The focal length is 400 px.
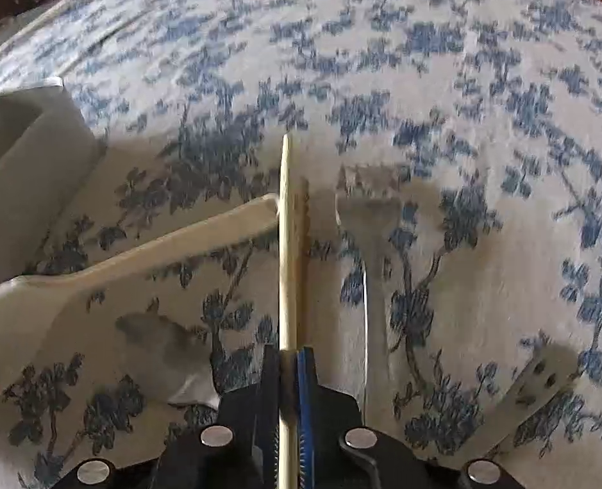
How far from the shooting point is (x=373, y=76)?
0.779ft

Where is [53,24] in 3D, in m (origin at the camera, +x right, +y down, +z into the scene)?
(-0.399, -0.367, 0.479)

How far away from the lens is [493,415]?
117mm

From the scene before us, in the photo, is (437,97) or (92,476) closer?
(92,476)

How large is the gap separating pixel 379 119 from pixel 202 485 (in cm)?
19.8

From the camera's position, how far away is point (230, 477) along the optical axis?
0.221ft

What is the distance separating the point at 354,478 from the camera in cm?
7.0

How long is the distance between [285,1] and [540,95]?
0.25 meters

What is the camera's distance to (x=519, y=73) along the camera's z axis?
232 mm

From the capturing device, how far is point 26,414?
0.13 m

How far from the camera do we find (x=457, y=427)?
0.12 m

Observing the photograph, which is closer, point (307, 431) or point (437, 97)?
point (307, 431)

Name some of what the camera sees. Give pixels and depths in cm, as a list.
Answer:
- metal fork (376, 279): 15.4 cm
- small white utensil handle (527, 395): 11.8 cm
- wooden chopstick (288, 279): 13.2 cm

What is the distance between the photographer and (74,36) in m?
0.40

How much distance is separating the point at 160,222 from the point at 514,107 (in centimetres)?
21.6

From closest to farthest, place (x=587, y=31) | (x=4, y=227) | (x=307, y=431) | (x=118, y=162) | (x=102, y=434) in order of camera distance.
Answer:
1. (x=307, y=431)
2. (x=102, y=434)
3. (x=4, y=227)
4. (x=118, y=162)
5. (x=587, y=31)

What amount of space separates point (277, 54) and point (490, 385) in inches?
10.00

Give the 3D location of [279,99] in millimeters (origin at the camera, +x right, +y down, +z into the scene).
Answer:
(-13, -90, 232)
